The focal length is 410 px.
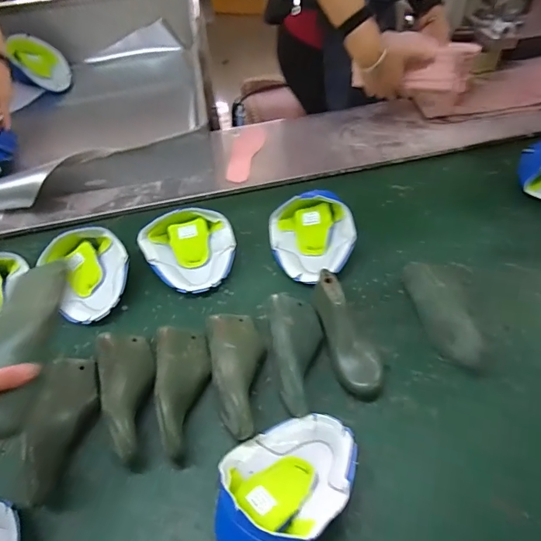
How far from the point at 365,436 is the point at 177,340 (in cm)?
30.3

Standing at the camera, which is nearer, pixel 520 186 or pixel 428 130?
pixel 520 186

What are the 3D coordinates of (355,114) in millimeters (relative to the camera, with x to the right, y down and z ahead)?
(219, -402, 1054)

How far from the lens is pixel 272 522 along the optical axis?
0.457m

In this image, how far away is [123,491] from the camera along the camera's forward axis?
1.740 ft

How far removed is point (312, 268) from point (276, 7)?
0.703m

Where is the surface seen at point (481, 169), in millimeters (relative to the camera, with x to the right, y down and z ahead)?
(470, -225, 912)

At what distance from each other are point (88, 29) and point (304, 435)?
1346mm

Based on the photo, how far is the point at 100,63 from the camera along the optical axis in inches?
52.24

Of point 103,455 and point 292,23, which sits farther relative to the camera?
point 292,23

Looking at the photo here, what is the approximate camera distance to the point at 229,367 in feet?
1.935

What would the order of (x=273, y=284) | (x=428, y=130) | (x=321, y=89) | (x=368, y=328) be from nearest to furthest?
(x=368, y=328)
(x=273, y=284)
(x=428, y=130)
(x=321, y=89)

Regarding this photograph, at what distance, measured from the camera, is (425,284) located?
66.2 centimetres

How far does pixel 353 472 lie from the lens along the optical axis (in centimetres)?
47.0

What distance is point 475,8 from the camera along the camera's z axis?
1.106 m

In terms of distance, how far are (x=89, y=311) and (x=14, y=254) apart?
188 mm

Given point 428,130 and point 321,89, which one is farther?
point 321,89

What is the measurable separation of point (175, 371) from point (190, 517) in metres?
0.182

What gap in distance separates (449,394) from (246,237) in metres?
0.452

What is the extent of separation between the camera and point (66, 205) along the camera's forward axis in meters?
0.893

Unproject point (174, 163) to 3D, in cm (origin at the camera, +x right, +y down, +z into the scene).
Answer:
(-21.1, -23.4, 89.7)

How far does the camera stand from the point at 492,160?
0.930 metres

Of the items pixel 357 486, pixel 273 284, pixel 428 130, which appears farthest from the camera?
pixel 428 130
